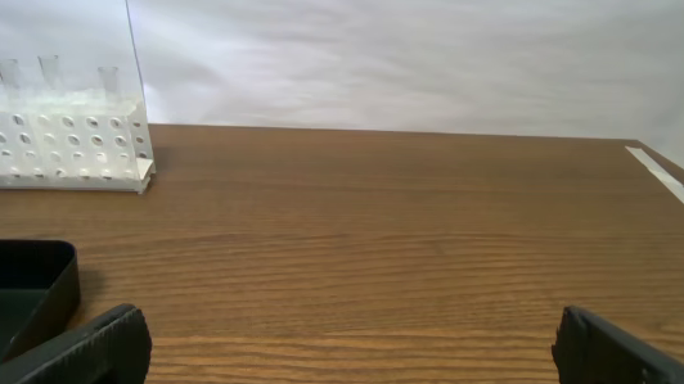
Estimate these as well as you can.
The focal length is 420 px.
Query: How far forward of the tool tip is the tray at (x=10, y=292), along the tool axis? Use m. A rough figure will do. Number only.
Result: 0.14
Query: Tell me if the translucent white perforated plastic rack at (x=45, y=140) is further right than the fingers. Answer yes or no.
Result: No
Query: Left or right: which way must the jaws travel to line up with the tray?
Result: left
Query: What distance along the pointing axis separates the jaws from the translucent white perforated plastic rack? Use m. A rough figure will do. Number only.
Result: 0.28
